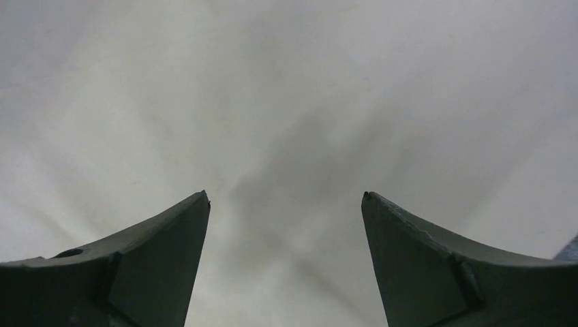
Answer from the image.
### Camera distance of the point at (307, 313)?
194 mm

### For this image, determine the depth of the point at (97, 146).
183 mm

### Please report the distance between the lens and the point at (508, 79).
174 mm

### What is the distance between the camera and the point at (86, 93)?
180 mm

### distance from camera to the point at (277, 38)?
174 mm

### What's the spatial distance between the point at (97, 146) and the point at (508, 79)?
254 mm

